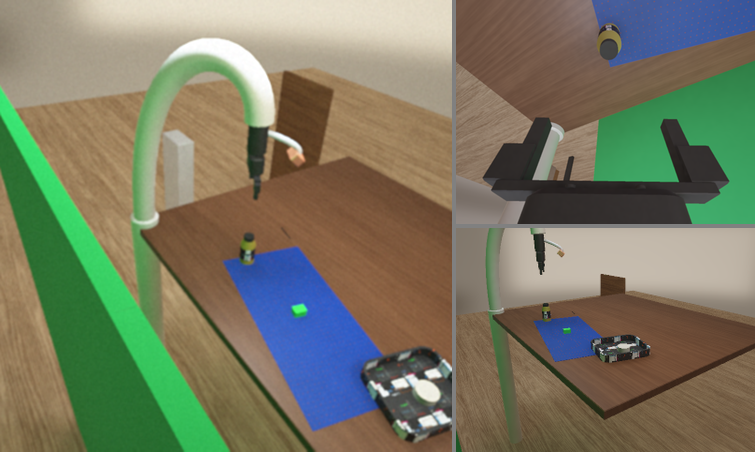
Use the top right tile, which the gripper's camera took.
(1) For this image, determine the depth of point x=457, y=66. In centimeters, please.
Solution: 138.5
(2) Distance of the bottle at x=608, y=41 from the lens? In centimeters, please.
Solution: 22.2
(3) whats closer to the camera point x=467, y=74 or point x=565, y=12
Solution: point x=565, y=12
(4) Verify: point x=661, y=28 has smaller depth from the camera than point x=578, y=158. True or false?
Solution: True.
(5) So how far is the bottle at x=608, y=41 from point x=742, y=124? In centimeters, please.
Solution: 61.2
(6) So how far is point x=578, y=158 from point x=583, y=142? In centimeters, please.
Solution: 48.6
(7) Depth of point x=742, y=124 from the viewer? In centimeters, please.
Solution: 53.6
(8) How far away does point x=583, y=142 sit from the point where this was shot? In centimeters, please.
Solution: 216.6
